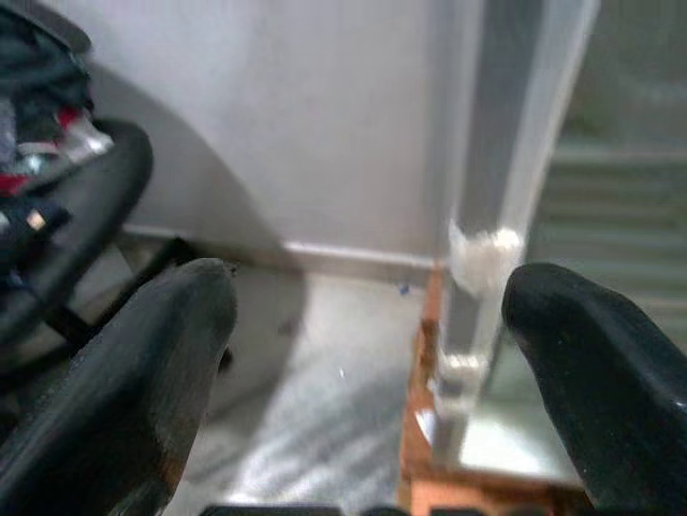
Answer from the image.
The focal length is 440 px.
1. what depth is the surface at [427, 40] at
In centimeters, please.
57.1
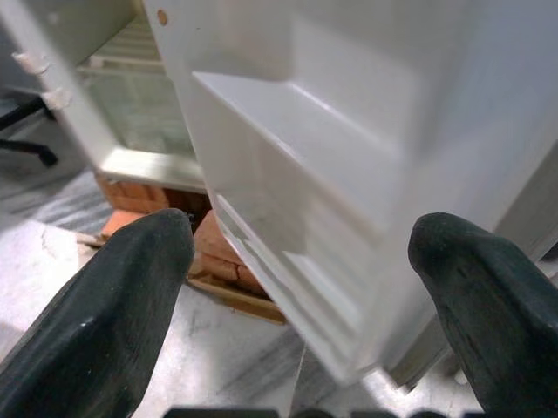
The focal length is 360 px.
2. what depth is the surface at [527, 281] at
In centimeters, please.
6.3
